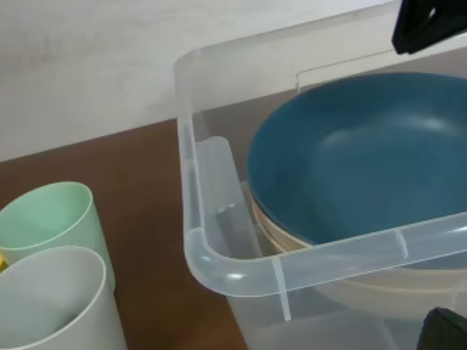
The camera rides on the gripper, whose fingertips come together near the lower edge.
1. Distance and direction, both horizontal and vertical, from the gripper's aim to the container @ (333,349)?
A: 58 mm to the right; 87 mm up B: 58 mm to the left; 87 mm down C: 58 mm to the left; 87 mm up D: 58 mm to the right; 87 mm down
D
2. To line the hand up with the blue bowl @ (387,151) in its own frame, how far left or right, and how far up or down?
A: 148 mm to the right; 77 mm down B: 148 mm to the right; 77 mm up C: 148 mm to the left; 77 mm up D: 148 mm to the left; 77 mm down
A
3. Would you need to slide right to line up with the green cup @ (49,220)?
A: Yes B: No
B
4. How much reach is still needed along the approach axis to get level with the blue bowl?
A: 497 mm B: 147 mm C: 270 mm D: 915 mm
C
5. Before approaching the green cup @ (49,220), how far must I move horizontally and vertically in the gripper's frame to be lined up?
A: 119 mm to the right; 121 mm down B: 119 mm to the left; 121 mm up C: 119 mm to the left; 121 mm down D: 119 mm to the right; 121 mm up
C
